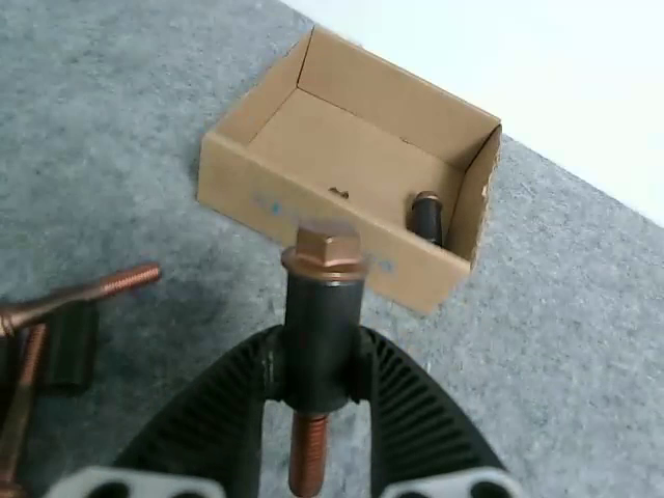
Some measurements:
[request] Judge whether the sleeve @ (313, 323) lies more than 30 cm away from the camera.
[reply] Nope
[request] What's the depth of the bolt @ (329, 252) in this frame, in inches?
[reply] Around 4.1 in
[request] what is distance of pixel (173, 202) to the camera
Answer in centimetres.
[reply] Around 26.5 cm
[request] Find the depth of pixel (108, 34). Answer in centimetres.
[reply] Around 33.5 cm
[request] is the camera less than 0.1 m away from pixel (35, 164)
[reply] Nope
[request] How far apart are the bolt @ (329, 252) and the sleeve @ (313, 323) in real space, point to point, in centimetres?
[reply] Around 1.7 cm
